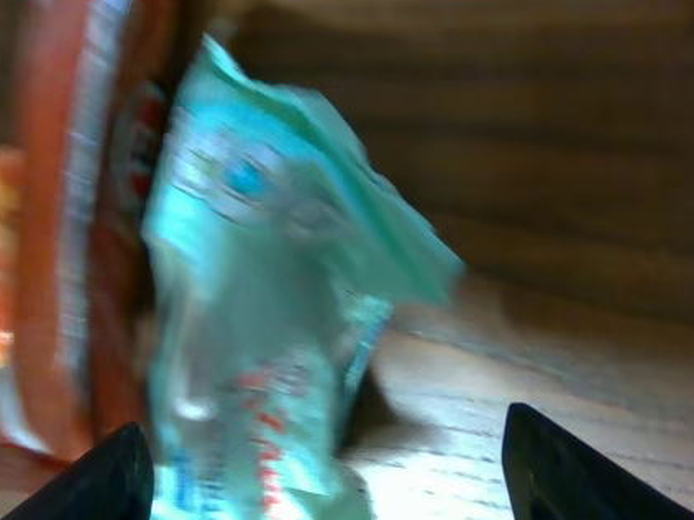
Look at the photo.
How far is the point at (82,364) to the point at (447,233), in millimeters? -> 81 mm
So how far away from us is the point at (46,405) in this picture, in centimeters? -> 9.9 cm
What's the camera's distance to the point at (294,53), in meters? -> 0.127 m
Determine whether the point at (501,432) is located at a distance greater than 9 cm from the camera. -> yes
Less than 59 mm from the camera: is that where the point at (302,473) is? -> no
